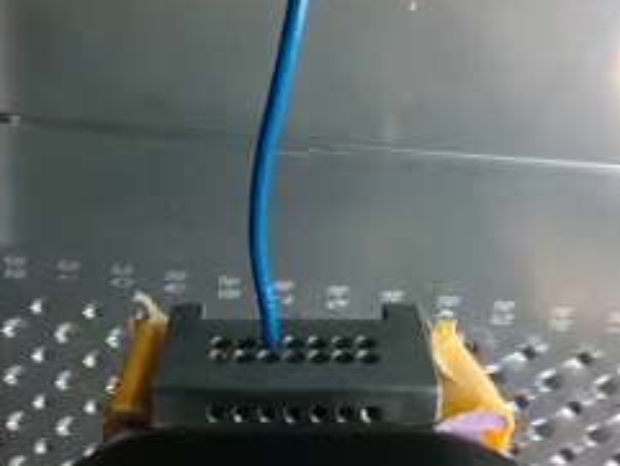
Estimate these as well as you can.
depth to point (459, 52)	25.7 cm
camera-to-point (9, 271) distance	28.5 cm
depth to point (443, 19)	25.4 cm
point (168, 11)/point (544, 464) farther from lens	point (544, 464)
camera-to-point (209, 168) distance	27.1 cm
